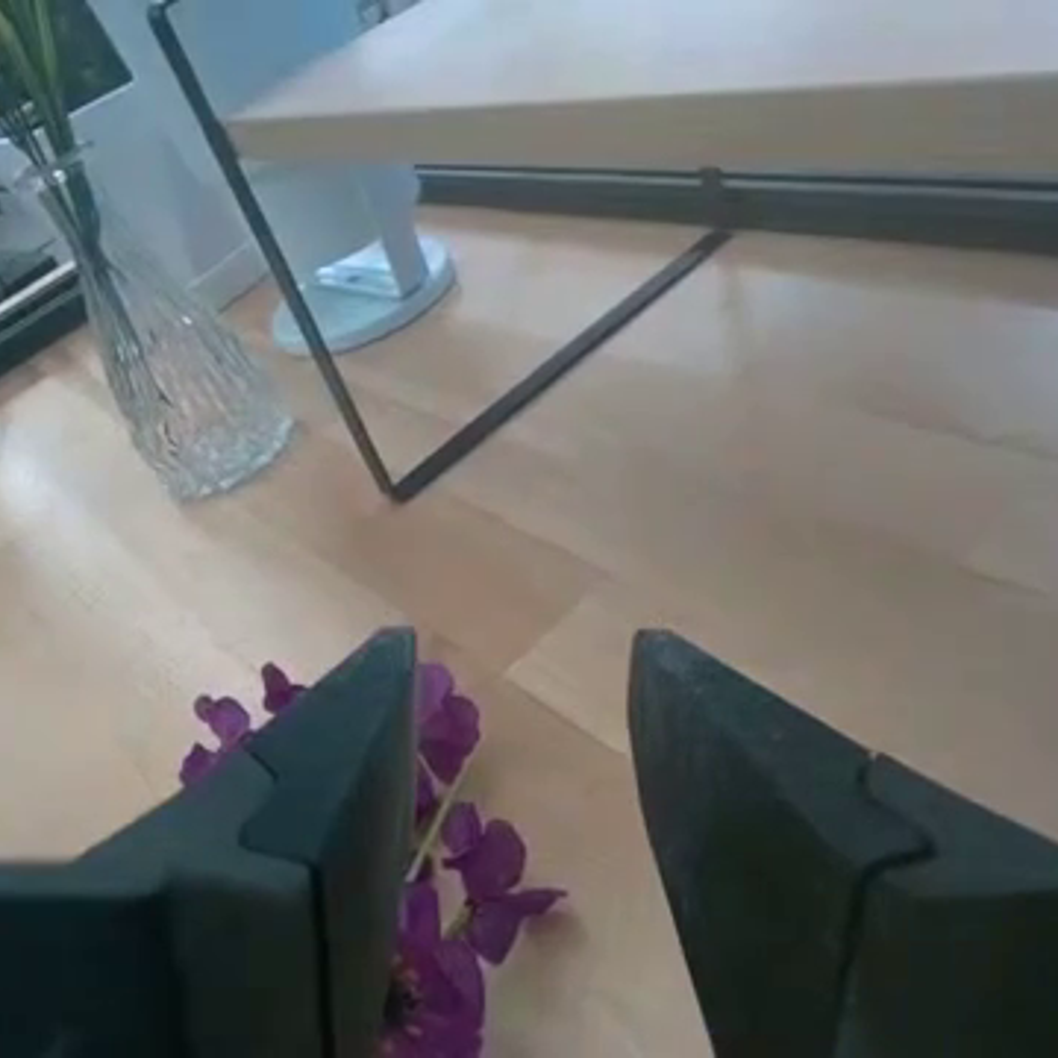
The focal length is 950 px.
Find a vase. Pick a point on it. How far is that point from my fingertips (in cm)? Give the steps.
Where the fingertips would meet: pixel (523, 687), depth ≈ 10.9 cm
Vase: pixel (192, 392), depth ≈ 40.9 cm
Forward = object depth - fingertip depth = 40.9 - 10.9 = 30.0 cm
Right of the fingertips ≈ -11.4 cm
Down from the fingertips ≈ -7.6 cm
Distance = sqrt(forward^2 + right^2 + down^2) = sqrt(30.0^2 + (-11.4)^2 + (-7.6)^2) = 33.0 cm
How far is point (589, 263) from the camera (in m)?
0.465
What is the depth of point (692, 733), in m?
0.083
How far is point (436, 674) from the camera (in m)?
0.242
